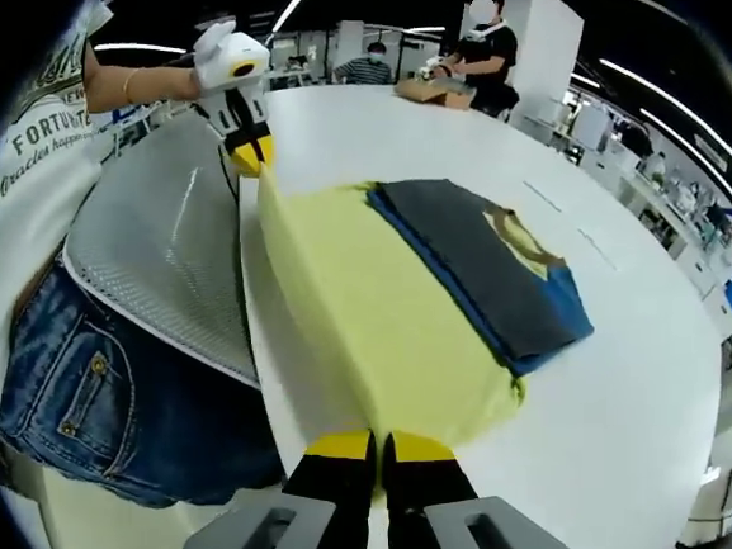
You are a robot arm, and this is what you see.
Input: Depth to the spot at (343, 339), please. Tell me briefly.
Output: Looks like 14.0 centimeters.
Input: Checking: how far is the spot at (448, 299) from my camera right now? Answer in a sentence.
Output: I'd say 25.4 centimeters.
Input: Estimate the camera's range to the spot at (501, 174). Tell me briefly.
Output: Somewhere near 51.5 centimeters.
